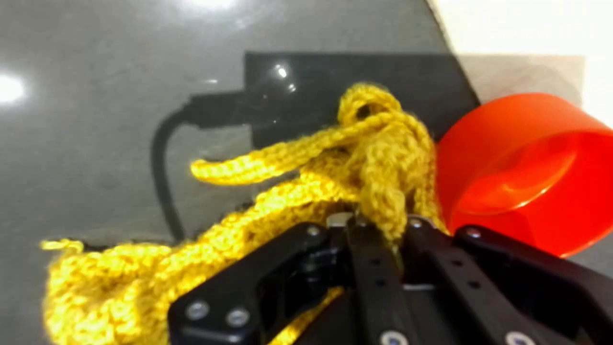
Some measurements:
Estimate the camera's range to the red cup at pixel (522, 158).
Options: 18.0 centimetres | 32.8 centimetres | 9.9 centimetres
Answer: 18.0 centimetres
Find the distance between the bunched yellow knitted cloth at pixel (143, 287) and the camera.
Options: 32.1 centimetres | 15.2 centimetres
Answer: 15.2 centimetres
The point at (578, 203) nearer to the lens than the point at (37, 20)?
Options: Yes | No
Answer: No
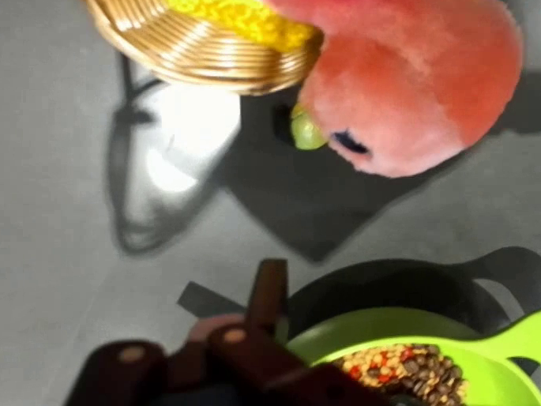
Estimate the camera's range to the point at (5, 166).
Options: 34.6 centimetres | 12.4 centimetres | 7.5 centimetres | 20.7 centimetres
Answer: 34.6 centimetres
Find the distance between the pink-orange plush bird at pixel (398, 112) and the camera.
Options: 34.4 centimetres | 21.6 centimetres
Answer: 21.6 centimetres
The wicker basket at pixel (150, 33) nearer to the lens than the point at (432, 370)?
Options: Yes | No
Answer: Yes
